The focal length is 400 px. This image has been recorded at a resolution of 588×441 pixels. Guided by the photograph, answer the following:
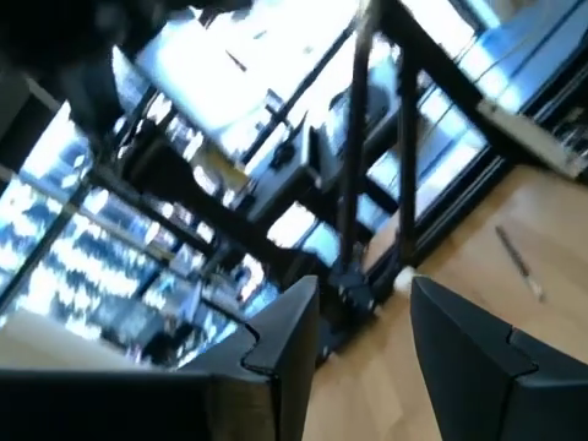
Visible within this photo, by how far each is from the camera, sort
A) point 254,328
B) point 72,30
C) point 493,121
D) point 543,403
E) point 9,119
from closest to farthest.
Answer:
1. point 543,403
2. point 254,328
3. point 72,30
4. point 493,121
5. point 9,119

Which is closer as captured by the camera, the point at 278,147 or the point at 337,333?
the point at 337,333

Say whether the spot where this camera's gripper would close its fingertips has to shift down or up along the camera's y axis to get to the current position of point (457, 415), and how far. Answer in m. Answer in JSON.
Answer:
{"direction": "down", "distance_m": 0.018}

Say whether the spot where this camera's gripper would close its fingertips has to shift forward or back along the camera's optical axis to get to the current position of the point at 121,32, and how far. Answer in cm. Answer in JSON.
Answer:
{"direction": "forward", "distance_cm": 5.1}

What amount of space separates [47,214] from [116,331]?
3.674 feet

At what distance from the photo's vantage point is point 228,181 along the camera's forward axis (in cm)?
147.0

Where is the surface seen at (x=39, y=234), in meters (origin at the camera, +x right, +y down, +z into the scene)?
(-2.033, 0.115, 3.341)

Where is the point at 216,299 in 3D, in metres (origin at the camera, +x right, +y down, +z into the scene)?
(-0.429, 0.442, 2.255)

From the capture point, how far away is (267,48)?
307.2 cm

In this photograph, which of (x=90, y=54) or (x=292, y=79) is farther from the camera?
(x=292, y=79)

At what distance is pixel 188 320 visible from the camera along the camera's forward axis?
6.661 ft

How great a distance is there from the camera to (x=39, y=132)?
3.039 meters

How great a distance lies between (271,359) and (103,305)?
3.475 meters

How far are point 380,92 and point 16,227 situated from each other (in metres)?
3.323

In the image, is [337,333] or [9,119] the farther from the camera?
[9,119]

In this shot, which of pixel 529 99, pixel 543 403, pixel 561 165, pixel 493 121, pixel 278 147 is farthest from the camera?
pixel 278 147

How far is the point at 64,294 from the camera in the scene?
3518 mm

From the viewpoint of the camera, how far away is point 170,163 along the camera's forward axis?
0.524 meters

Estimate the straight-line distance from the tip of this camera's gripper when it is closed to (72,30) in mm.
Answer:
134

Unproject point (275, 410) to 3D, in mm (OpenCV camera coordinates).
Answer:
(-3, 28, 59)

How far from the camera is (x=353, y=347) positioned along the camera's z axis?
2.016 feet

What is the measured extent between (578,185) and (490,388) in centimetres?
49.3

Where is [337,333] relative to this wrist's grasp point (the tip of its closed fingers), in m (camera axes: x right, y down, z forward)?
(0.052, 0.163, 0.527)

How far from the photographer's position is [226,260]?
3.730 feet

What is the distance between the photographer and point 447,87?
0.506 meters

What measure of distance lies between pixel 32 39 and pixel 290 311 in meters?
0.125

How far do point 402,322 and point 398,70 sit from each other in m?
0.345
